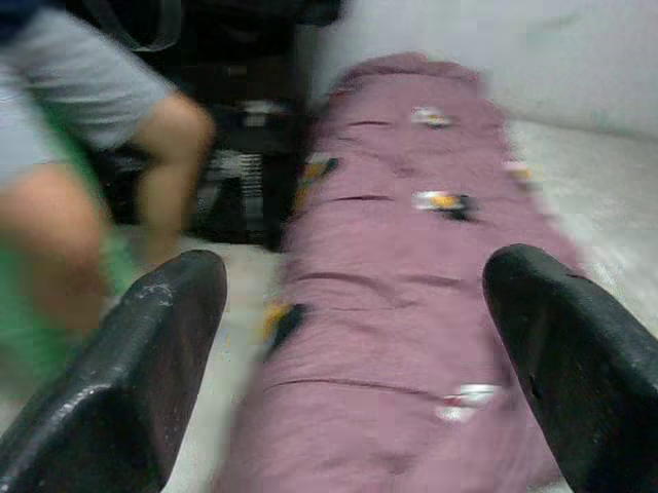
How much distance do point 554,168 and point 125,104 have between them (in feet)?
3.32

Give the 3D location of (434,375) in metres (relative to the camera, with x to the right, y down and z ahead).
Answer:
(0.102, 0.127, 0.418)

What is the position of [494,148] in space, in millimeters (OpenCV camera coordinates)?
(389, -241, 1002)

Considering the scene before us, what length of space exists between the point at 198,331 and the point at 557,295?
68 millimetres

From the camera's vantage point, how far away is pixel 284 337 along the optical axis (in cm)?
47.6

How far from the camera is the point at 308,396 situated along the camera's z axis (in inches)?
15.68

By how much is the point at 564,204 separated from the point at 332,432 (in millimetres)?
780

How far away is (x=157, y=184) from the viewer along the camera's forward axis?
93.1cm

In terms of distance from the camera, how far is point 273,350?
467 millimetres

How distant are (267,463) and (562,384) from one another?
333 millimetres

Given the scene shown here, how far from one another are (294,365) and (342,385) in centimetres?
5.8

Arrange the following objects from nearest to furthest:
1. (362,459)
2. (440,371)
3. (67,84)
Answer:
(362,459) < (440,371) < (67,84)

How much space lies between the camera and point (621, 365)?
0.191 feet

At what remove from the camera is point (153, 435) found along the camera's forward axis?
64 mm

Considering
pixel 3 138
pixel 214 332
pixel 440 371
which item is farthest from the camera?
pixel 3 138

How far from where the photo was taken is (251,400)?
43.4cm

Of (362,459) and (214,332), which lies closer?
(214,332)

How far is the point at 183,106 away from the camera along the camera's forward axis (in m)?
0.89

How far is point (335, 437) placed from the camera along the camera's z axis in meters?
0.36

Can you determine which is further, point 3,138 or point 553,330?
point 3,138

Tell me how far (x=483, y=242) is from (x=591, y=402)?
651 millimetres

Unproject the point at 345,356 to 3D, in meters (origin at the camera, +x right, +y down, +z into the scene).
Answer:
(0.014, 0.113, 0.435)

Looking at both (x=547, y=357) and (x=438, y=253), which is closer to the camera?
(x=547, y=357)
